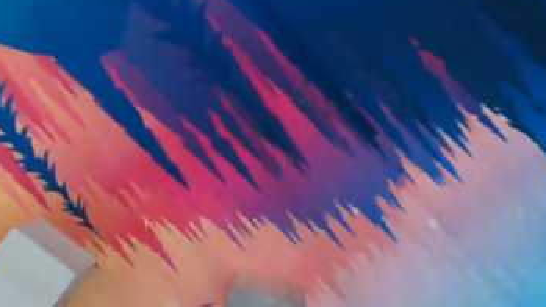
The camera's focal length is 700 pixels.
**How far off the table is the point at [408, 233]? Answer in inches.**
~0.0 inches

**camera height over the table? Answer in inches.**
~11.4 inches

